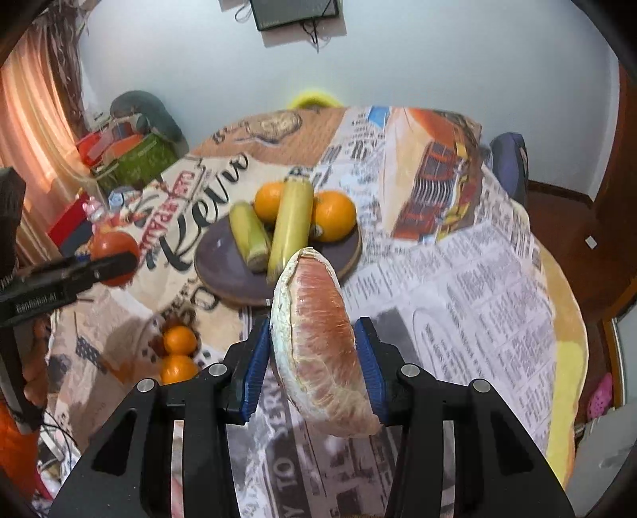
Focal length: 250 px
What's the depth of the point at (401,296) in this frame? Answer in a sentence. -> The camera is 8.6 in from the point at (401,296).
What's the depth of the point at (267,64) in this frame? Answer in a sentence. -> The camera is 37.4 in from the point at (267,64).
What's the depth of the point at (396,71) in this frame? Answer in a sentence. -> The camera is 34.2 in from the point at (396,71).
What's the depth of the point at (322,171) in this frame? Answer in a sentence. -> The camera is 15.5 in from the point at (322,171).
What's the depth of the point at (478,103) in this frame? Answer in a sentence. -> The camera is 33.4 in from the point at (478,103).
What's the depth of the point at (175,104) in this frame? Answer in a sentence. -> The camera is 45.0 in from the point at (175,104).
Distance, the point at (322,171) to the point at (175,104)? Tell me briefly. -> Close to 56.7 in.
